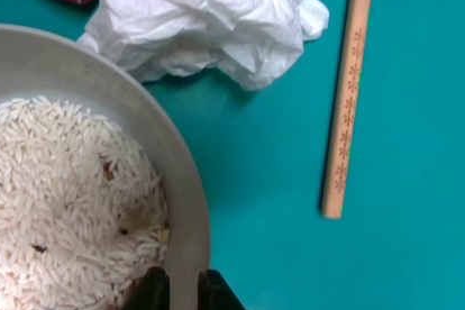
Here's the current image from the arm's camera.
1. Is the wooden chopstick located at (335, 166) sitting left or right of the fingertips?
right
2. Measured only along the gripper's pointing direction, how far away from the fingertips is the wooden chopstick located at (335, 166), in inches?
2.1 inches
3. Work out how the tool tip must move in its own frame to touch the tissue located at (198, 11). Use inches.
0.2 inches right, 2.5 inches up and 1.1 inches forward
